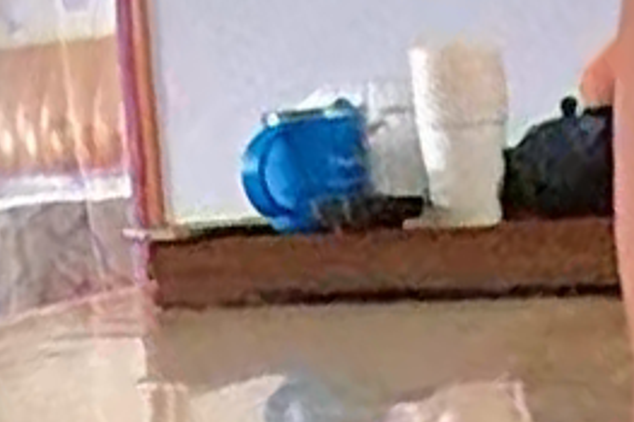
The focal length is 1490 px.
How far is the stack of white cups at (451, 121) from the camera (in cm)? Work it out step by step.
Edge pixels: (455, 38), (472, 227)
Real size ≈ 15.2 cm
Size in the image = √((472 - 455)² + (227 - 38)²) = 190 px
Depth = focal length · real size / size in the image = 1490 · 15.2 / 190 = 119.2 cm
